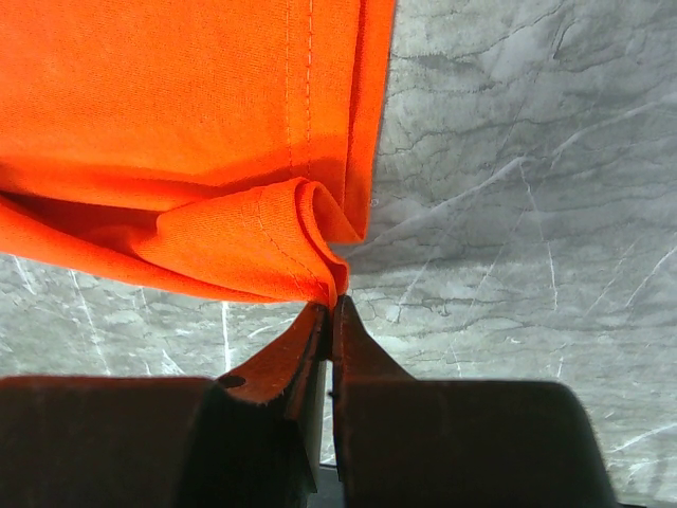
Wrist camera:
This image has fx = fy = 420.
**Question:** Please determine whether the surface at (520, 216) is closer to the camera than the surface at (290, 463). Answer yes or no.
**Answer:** no

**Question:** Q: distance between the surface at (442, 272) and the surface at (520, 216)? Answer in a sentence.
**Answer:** Measured point to point, the surface at (442, 272) and the surface at (520, 216) are 3.5 cm apart.

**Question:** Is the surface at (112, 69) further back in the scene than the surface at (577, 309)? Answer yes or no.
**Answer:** no

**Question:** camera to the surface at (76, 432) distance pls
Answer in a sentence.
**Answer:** The camera sees the surface at (76, 432) at a depth of 3.1 cm.

